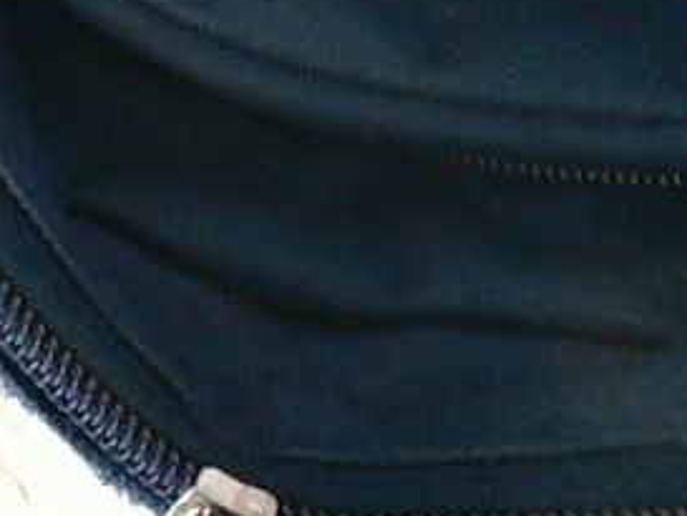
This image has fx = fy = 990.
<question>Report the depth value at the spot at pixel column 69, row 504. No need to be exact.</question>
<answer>Looks like 8 in.</answer>
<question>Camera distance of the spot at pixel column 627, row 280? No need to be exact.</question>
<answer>The spot at pixel column 627, row 280 sits about 7 in away.</answer>
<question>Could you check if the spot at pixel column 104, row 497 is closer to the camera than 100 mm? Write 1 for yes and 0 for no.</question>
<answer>0</answer>
